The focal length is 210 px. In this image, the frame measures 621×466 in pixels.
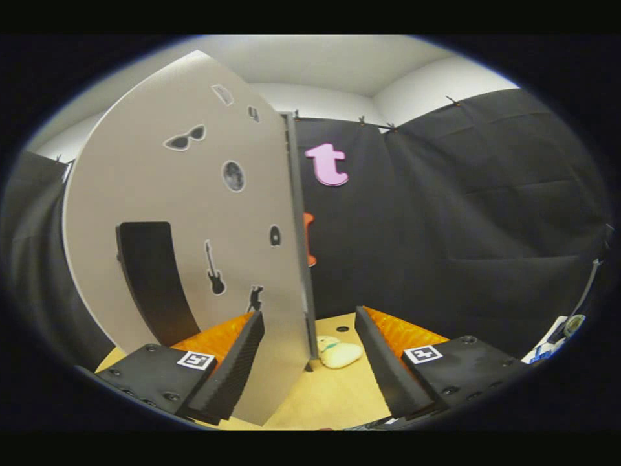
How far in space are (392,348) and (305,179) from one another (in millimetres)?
858

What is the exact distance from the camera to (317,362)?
1.812ft

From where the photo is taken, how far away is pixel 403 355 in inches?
3.01

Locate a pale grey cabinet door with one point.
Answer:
(177, 214)

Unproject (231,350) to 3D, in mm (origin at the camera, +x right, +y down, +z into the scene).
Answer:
(-41, 69, 88)

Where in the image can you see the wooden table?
(333,395)

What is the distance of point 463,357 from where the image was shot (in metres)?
0.058

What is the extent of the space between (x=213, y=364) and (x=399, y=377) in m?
0.082

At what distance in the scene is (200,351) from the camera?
82 millimetres

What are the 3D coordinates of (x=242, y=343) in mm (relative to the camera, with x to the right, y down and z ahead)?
(-37, 70, 98)

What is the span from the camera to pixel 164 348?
69 mm

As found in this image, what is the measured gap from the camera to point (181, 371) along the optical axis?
0.055 metres

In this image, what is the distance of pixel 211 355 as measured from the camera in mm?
80

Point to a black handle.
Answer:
[152, 284]

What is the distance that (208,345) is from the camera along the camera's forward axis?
9.0 centimetres
